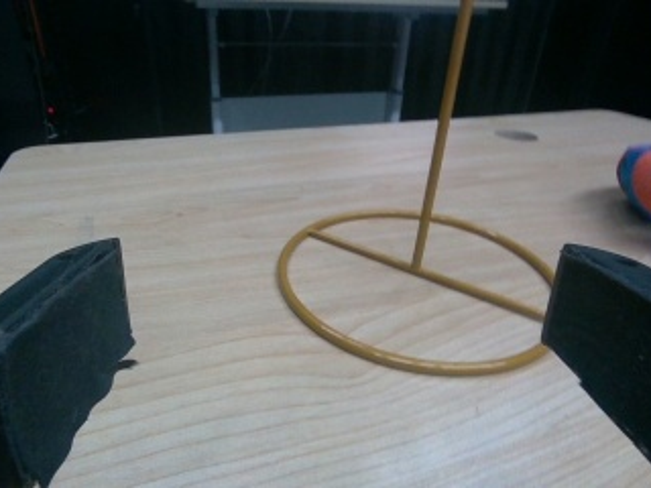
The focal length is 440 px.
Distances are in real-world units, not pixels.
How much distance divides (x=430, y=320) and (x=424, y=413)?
0.060 m

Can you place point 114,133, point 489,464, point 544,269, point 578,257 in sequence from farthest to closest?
point 114,133, point 544,269, point 489,464, point 578,257

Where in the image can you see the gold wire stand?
(418, 265)

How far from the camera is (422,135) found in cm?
53.0

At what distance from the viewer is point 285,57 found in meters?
1.840

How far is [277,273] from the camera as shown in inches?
10.06

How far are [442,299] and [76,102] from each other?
6.104 feet

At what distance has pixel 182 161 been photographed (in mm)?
413

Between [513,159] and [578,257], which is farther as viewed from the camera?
[513,159]

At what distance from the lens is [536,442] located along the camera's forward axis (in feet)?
0.550

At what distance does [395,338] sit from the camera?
0.696 ft

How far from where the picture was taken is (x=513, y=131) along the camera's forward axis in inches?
22.30

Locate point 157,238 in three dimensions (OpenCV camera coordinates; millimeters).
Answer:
(-110, -3, 282)

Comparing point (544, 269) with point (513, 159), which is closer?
point (544, 269)

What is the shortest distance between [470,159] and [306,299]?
29.9 cm

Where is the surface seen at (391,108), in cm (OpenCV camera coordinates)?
(26.9, -55.9, 184.8)

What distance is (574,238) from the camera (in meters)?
0.315

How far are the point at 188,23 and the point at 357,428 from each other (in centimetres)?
164.6
